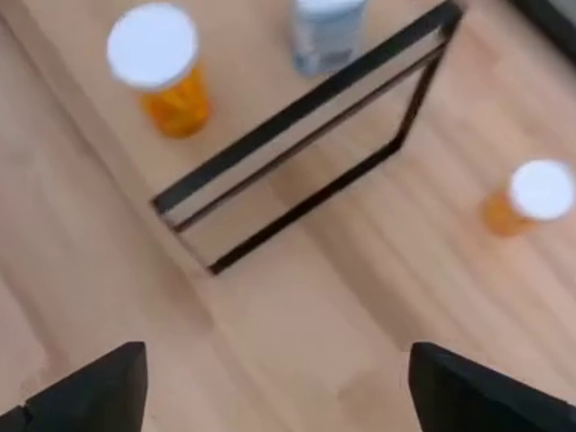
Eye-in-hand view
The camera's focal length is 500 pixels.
Trading the positions of the white bottle at (338, 40) and the white cap at (154, 46), which of them, the white bottle at (338, 40) or the white cap at (154, 46), moves to the right?
A. the white bottle
B. the white cap
=> B
Suppose the image is mirrored so that its top and bottom trade places. Is the black frame rail at (436, 23) then on the right or left side?
A. right
B. left
=> A
Asked to hand over the right-hand one of the two as seen in the picture, which would you give, the white cap at (154, 46) or the white bottle at (338, 40)?
A. the white bottle
B. the white cap
=> A
Which side of the gripper, left or right, faces toward the black frame rail at (436, 23) in the camera image?
A. right
B. left
=> A
